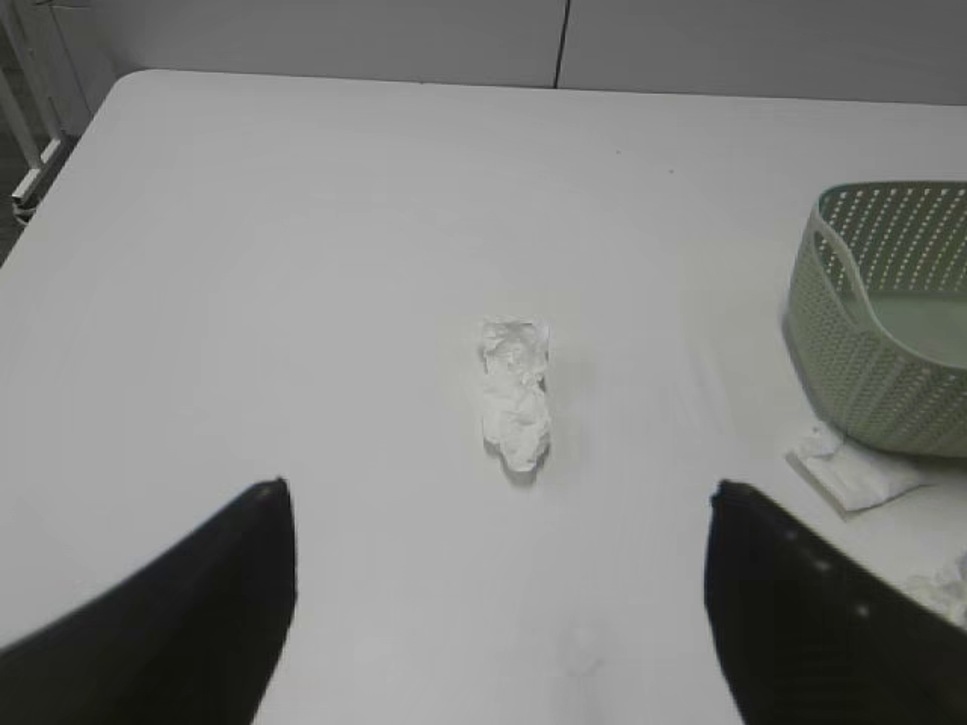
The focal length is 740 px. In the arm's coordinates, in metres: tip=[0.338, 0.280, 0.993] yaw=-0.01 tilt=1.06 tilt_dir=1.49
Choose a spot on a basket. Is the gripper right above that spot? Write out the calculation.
Basket: at (874, 373)
Going straight down, the gripper lands: below the image
Error right in the image ≈ 0.221 m
Error up in the image ≈ 0.189 m
Image right, in the arm's axes = (cos(yaw), sin(yaw)) = (cos(-0.01), sin(-0.01)) = (1.000, -0.010)
Image up, in the arm's axes = (-sin(yaw), cos(yaw)) = (0.010, 1.000)
Move = error right × image right + error up × image up = 0.221 × (1.000, -0.010) + 0.189 × (0.010, 1.000) = (0.223, 0.187) m
Goal = tip + move = (0.338, 0.280) + (0.223, 0.187) = (0.561, 0.467) m
Distance to move = √(0.223² + 0.187²) = 0.291 m
Lined up (within 0.02 m)? 0.291 ≥ 0.02, so no
